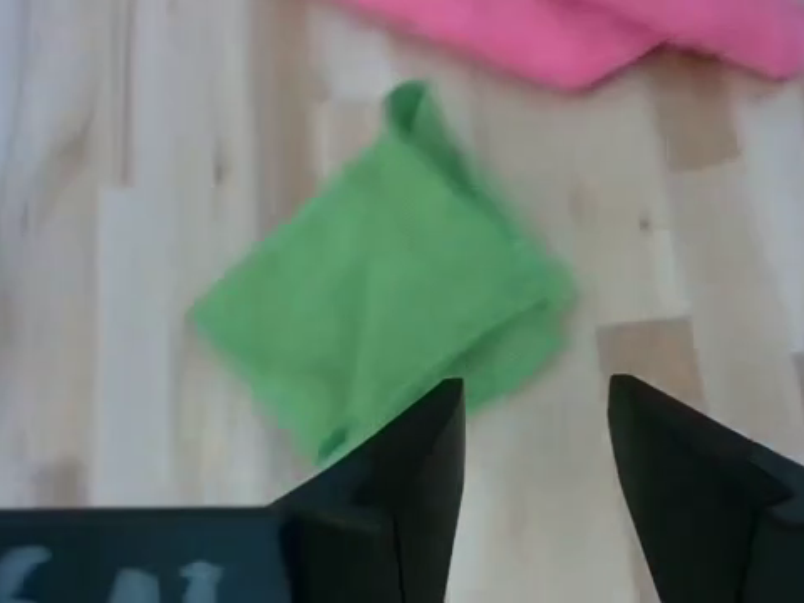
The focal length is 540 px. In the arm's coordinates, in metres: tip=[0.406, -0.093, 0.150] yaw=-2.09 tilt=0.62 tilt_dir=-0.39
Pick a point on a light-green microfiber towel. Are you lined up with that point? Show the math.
Light-green microfiber towel: at (402, 292)
Going straight down, the gripper lands at: (536, 431)
Offset right in the image ≈ -0.058 m
Offset up in the image ≈ 0.060 m
Image right, in the arm's axes = (cos(yaw), sin(yaw)) = (cos(-2.09), sin(-2.09)) = (-0.496, -0.868)
Image up, in the arm's axes = (-sin(yaw), cos(yaw)) = (0.868, -0.496)
Move = offset right * image right + offset up * image up = -0.058 * (-0.496, -0.868) + 0.060 * (0.868, -0.496) = (0.081, 0.021) m
New position = tip + move = (0.406, -0.093) + (0.081, 0.021) = (0.487, -0.072) m
Length of the move = sqrt(0.081^2 + 0.021^2) = 0.084 m
Lined up (within 0.02 m)? 0.084 >= 0.02, so no
